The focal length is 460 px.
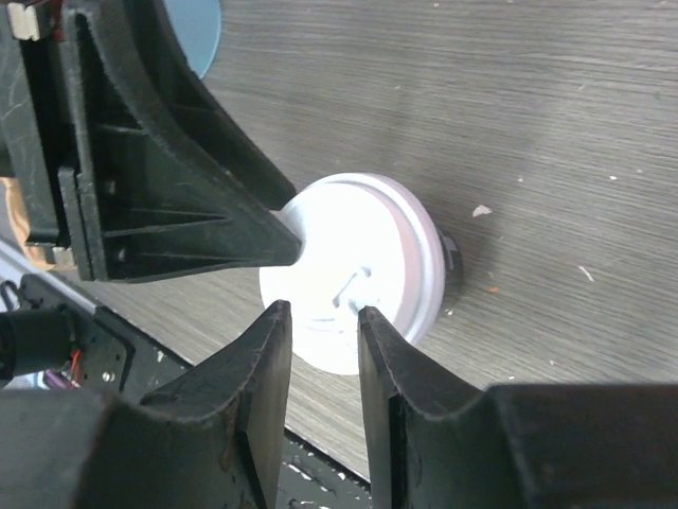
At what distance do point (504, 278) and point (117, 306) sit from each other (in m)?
0.358

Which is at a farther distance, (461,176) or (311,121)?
(311,121)

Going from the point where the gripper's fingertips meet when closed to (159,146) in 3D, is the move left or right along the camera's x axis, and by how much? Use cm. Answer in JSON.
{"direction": "left", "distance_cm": 5.9}

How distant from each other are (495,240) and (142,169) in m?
0.191

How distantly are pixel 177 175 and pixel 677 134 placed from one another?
0.233 m

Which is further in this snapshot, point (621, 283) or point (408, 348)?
point (621, 283)

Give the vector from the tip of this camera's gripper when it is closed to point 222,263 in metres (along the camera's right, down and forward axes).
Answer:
(-0.044, -0.016, 0.046)

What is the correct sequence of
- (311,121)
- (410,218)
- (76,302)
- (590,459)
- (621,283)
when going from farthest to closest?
(76,302), (311,121), (621,283), (410,218), (590,459)

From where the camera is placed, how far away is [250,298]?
354mm

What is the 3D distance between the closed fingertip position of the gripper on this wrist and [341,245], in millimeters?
52

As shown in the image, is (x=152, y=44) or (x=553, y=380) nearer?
(x=152, y=44)

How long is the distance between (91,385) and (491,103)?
1.421 ft

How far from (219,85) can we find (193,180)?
0.766ft

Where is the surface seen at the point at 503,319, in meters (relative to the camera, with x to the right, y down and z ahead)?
(0.094, 0.037, 0.262)

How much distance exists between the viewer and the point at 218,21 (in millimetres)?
372

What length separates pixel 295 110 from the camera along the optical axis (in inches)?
13.21

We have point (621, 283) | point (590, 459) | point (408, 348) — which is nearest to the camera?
point (590, 459)

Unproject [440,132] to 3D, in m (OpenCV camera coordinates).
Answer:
(0.062, -0.075, 0.282)

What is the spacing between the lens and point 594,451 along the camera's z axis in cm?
3.1

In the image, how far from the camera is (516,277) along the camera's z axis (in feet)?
0.850

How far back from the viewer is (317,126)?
326 millimetres

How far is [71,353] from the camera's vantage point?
0.445 meters

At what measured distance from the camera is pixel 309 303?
20.4 cm

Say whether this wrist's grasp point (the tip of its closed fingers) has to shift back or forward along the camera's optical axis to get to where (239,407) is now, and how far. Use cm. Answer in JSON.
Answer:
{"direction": "back", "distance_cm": 7.9}

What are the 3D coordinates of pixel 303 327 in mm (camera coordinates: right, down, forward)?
(-16, 33, 206)

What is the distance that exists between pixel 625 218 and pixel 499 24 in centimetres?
13.0

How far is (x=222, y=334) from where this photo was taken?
369 millimetres
